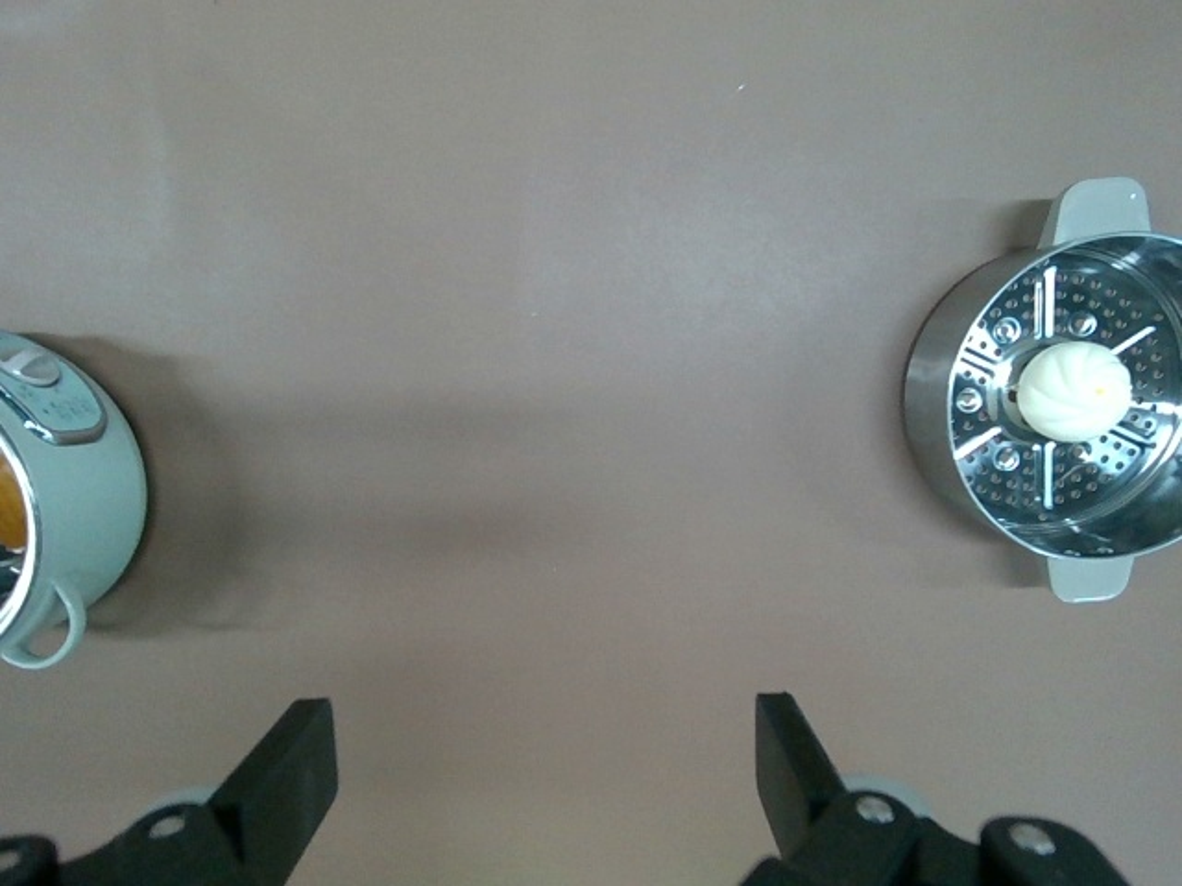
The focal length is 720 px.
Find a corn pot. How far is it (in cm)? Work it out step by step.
Position in the image: (65, 501)
Endpoints: (74, 366), (74, 645)
Apparent size = 645 - 366 = 279 px
Physical size ≈ 20.7 cm
Depth = focal length × physical size / apparent size = 720 × 20.7 / 279 = 53.4 cm
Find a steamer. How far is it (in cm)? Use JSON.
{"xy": [1053, 416], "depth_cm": 54.7}
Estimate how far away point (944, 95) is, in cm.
54.3
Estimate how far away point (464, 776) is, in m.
0.643
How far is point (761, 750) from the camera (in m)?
0.149
